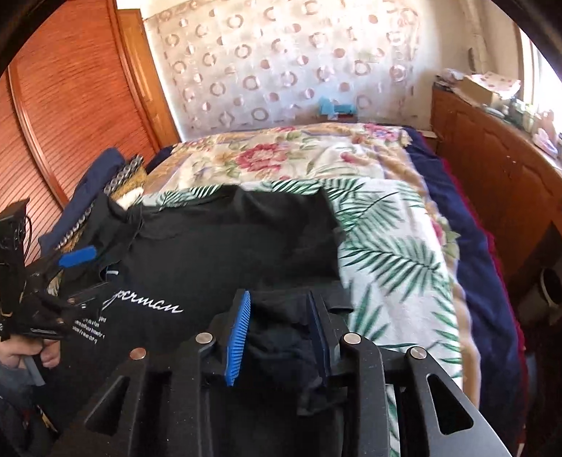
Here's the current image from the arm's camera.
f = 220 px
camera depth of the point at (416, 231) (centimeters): 22.4
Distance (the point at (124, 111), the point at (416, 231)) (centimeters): 134.3
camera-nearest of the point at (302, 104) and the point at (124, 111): point at (124, 111)
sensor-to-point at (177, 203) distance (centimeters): 35.5
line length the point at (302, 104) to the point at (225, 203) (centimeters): 176.8
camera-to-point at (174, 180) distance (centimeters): 94.8
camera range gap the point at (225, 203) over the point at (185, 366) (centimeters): 25.8
